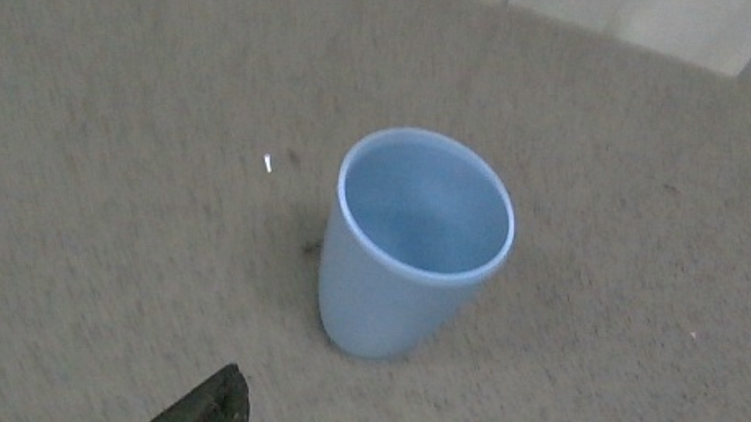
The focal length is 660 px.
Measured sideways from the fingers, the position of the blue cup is 1.1 inches to the left.
